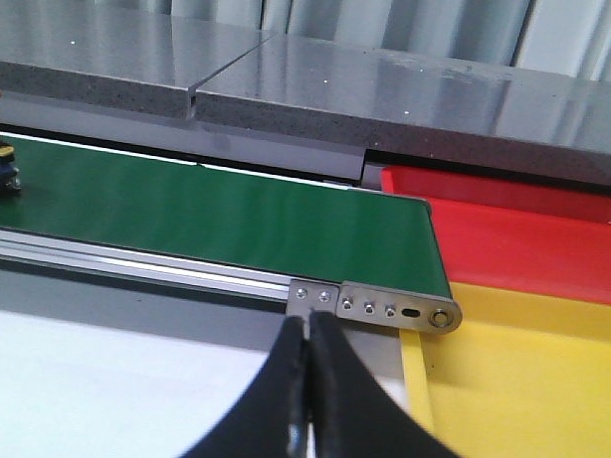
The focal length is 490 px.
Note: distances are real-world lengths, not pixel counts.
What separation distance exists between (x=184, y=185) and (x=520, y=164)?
15.67 inches

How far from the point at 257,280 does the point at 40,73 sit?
0.460 m

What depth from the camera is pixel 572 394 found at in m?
0.353

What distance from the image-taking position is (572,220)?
616 millimetres

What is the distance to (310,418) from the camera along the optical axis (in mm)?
94

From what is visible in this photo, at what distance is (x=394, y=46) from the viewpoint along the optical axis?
3.932 feet

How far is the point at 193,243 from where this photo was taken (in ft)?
1.124

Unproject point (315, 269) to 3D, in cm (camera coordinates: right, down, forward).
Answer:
(0.7, 2.8, 33.4)

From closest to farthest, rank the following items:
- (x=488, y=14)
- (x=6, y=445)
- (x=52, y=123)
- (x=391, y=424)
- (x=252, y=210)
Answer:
(x=391, y=424) → (x=6, y=445) → (x=252, y=210) → (x=52, y=123) → (x=488, y=14)

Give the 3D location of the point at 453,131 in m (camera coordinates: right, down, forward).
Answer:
(0.174, -0.115, 0.577)

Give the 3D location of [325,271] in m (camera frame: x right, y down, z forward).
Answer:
(0.014, 0.029, 0.333)

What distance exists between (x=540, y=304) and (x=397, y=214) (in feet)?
0.449

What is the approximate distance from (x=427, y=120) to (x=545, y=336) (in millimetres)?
299

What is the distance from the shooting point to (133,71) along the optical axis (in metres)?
0.640

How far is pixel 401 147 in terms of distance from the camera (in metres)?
0.594

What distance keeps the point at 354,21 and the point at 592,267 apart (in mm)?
870

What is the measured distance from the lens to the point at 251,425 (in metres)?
0.071

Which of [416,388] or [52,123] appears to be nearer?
[416,388]

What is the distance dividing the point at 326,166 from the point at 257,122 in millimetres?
107

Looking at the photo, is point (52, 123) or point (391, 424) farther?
point (52, 123)

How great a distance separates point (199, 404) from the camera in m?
0.313

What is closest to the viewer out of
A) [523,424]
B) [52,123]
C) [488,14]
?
[523,424]

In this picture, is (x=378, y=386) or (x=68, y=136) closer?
(x=378, y=386)
